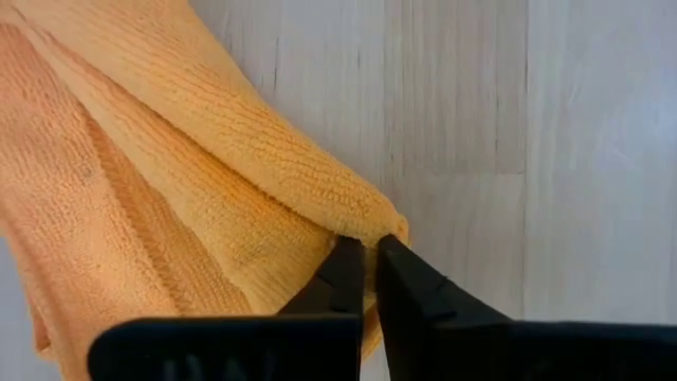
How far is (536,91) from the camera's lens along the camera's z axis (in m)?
0.103

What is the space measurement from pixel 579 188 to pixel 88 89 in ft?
0.503

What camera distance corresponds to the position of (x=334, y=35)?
0.105 meters

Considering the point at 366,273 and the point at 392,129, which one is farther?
the point at 392,129

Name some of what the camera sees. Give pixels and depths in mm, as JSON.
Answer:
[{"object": "orange cloth", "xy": [159, 191], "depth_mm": 109}]

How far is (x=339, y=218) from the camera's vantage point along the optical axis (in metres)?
0.100

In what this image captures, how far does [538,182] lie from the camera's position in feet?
0.344

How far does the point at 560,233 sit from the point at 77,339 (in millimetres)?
161

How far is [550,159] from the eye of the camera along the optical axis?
10.4cm

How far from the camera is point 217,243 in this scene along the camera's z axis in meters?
0.105

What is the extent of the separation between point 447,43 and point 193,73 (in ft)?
0.252

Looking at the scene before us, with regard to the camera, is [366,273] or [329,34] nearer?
[366,273]

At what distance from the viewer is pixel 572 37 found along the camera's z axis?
10.2 cm

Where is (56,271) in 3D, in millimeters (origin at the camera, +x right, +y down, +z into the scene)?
(-94, 26, 112)

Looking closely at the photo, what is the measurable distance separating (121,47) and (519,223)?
5.14 inches

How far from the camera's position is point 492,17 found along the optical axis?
0.337ft

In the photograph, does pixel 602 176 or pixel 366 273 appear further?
pixel 602 176

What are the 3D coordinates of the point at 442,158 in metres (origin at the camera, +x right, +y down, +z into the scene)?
(0.031, -0.011, 0.106)
